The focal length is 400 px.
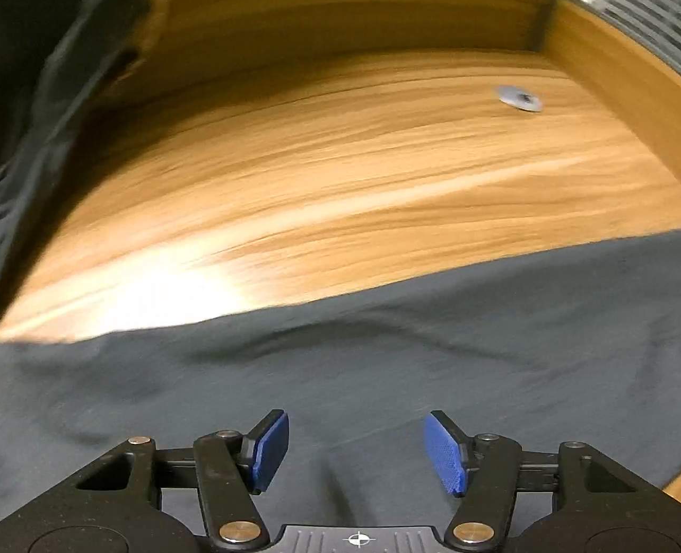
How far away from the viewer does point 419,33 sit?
43.2cm

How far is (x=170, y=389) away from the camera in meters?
0.206

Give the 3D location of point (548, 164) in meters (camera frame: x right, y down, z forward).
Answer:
(0.208, -0.119, 0.351)

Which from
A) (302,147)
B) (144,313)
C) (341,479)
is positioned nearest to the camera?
(341,479)

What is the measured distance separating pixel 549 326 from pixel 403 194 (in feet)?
0.497

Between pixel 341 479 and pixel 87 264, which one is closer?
pixel 341 479

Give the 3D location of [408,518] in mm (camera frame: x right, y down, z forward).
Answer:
(32, 119, 166)

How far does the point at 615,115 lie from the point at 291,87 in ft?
1.483

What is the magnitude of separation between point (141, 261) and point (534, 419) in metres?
0.282

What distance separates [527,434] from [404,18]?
45.8cm

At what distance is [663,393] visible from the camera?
206mm

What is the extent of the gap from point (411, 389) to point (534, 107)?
0.394m

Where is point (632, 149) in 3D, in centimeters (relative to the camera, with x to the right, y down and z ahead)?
(37.9, -18.0, 39.6)

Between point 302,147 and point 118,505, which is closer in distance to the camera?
point 118,505

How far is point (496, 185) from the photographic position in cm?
32.3

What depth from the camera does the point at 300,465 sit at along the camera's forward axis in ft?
0.594

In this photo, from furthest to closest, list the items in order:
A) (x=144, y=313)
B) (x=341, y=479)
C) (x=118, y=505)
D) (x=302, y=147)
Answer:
(x=302, y=147)
(x=144, y=313)
(x=341, y=479)
(x=118, y=505)

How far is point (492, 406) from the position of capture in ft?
0.665

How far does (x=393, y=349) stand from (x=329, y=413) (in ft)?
0.169

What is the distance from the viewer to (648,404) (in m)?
0.202

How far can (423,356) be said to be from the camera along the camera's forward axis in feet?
0.713

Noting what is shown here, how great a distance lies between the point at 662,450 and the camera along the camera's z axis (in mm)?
181

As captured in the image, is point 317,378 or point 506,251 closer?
point 317,378
